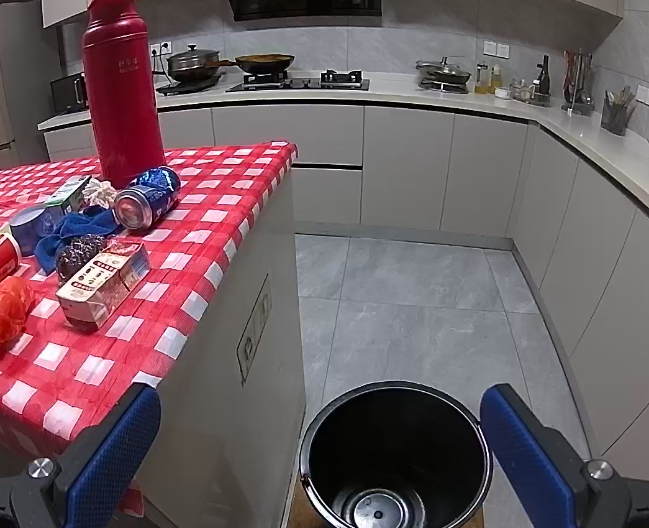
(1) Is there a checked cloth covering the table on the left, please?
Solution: Yes, there is.
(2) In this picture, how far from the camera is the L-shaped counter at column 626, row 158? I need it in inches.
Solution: Measured from the camera, the L-shaped counter at column 626, row 158 is 42.2 in away.
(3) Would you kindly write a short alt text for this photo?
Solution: A robot gripper's view of a grey kitchen, with assorted items on a table and an open black bin on the floor.
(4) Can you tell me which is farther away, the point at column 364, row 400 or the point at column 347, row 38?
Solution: Of the point at column 364, row 400 and the point at column 347, row 38, the camera is farther from the point at column 347, row 38.
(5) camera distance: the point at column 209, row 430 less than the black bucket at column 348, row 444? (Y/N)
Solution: Y
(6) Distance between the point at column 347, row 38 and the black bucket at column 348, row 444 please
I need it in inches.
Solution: The distance from the point at column 347, row 38 to the black bucket at column 348, row 444 is 84.6 in.
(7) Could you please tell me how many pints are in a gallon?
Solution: Eight pints
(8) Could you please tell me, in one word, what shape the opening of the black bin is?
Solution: Round
